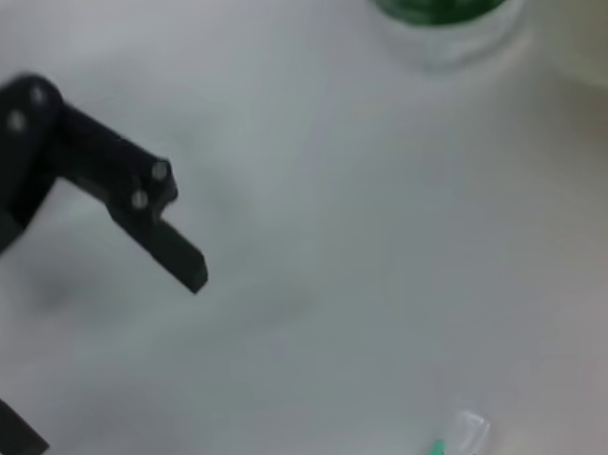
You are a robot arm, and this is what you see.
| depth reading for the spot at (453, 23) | 12.0 inches. |
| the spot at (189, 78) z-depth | 14.0 inches. |
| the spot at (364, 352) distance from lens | 11.7 inches. |
